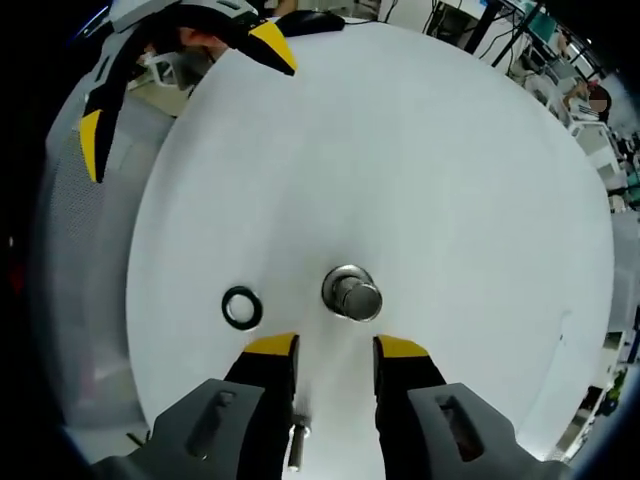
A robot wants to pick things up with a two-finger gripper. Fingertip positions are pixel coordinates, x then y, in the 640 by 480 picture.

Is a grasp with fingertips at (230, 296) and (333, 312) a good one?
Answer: No

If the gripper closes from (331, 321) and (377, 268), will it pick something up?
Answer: Yes

